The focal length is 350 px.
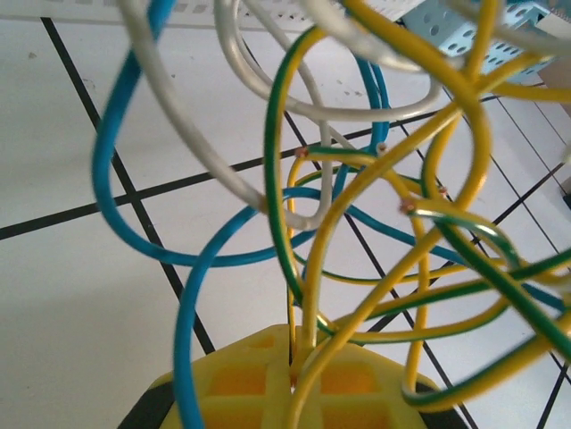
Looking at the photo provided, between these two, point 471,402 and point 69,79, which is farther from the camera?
point 471,402

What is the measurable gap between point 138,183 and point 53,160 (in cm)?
3.1

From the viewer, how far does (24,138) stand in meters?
0.13

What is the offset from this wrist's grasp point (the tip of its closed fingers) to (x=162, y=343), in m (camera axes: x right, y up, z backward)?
(-0.044, -0.010, -0.029)

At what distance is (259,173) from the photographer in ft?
0.58

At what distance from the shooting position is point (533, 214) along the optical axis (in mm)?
307

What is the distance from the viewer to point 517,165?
0.34 m

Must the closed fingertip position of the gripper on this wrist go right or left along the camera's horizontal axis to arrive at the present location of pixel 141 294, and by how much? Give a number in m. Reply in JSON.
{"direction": "left", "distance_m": 0.053}

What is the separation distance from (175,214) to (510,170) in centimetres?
31.3

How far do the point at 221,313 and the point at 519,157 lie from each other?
344mm

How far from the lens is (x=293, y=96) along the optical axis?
0.21 meters

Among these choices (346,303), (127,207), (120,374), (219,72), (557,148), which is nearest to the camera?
(120,374)

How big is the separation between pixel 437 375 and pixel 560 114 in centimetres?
47.4

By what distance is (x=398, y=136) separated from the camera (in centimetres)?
25.2

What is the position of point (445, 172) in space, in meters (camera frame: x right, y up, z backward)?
(0.122, 0.033, -0.264)

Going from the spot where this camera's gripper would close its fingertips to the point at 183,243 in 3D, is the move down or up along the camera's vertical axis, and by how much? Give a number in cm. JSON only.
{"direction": "up", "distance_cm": 2.3}

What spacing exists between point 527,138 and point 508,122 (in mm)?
33

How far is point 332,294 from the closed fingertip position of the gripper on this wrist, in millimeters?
76

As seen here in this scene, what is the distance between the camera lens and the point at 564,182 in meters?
0.38

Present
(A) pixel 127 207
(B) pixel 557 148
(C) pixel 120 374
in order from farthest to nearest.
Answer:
(B) pixel 557 148 > (A) pixel 127 207 > (C) pixel 120 374

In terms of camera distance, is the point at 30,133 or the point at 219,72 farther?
the point at 219,72

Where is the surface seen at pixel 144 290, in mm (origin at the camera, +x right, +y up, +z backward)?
(-51, -27, -127)

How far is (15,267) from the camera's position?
112 mm

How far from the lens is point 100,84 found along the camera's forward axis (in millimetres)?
153

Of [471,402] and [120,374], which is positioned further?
[471,402]

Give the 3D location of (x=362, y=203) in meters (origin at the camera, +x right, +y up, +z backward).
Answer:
(0.046, 0.008, -0.205)
